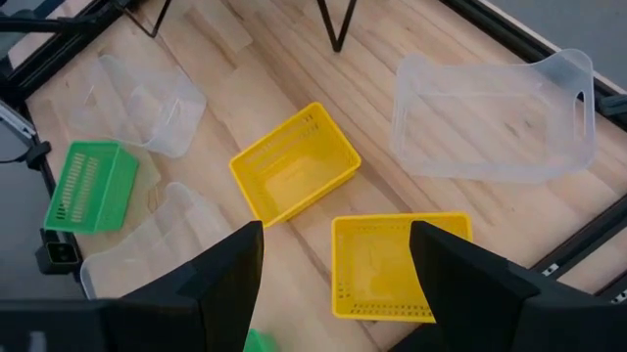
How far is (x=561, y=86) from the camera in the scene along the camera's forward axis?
37.8 centimetres

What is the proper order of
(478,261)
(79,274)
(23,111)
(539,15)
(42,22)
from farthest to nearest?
(23,111) > (42,22) > (79,274) > (539,15) > (478,261)

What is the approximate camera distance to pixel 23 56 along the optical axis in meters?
0.747

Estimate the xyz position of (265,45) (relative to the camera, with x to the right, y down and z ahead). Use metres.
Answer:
(-0.080, -0.235, 0.558)

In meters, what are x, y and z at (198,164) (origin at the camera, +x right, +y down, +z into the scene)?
(-0.186, -0.023, 0.528)

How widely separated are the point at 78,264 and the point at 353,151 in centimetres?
49.4

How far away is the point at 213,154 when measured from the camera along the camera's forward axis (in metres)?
0.524

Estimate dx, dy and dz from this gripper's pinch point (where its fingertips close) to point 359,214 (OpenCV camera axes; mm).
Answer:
(56, 30, 322)

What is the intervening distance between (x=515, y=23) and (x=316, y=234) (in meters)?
0.401

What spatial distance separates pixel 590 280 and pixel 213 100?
0.577m

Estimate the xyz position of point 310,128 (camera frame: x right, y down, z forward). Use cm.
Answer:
(0.0, -7.3, 46.4)

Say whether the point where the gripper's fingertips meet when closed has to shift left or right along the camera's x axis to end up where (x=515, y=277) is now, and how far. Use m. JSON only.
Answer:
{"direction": "right", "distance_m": 0.032}

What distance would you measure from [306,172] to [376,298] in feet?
0.645

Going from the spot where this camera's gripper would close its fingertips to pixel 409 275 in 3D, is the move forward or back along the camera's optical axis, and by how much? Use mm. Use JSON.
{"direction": "forward", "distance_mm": 279}

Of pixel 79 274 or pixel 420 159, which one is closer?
pixel 420 159

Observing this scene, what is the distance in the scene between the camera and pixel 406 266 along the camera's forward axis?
39.2 centimetres

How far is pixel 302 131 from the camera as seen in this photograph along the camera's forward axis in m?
0.462

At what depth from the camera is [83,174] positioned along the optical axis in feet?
1.836

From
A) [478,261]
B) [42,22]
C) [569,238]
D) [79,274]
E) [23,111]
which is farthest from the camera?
[23,111]

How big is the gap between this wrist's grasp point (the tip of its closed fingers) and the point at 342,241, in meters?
0.295

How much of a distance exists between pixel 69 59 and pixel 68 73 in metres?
0.036

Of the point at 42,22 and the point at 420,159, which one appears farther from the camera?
the point at 42,22

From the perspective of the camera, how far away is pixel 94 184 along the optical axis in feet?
1.875

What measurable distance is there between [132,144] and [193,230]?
22.0 cm

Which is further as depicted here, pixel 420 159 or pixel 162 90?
pixel 162 90

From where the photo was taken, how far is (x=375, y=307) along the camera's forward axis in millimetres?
378

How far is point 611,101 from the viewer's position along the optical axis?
0.363 metres
